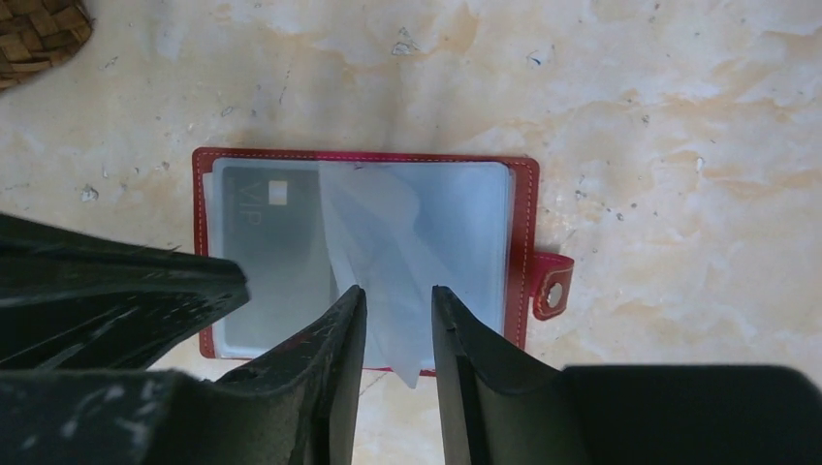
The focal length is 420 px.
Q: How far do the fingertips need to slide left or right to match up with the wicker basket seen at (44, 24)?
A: left by 6.0 in
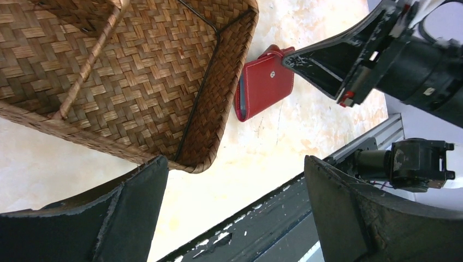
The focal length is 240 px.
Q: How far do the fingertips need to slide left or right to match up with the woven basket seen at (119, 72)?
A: left by 4.5 in
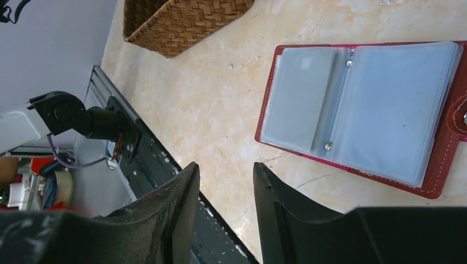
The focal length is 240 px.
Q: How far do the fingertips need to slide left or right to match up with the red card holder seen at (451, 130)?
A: right by 5.6 in
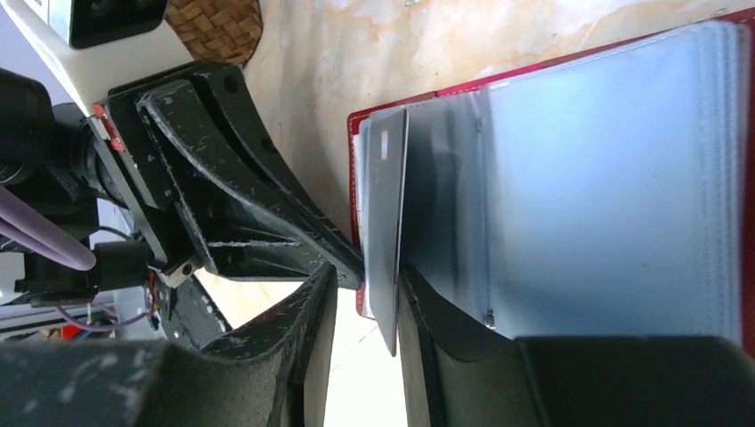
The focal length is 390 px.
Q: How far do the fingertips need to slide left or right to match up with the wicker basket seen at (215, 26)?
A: left by 4.0 in
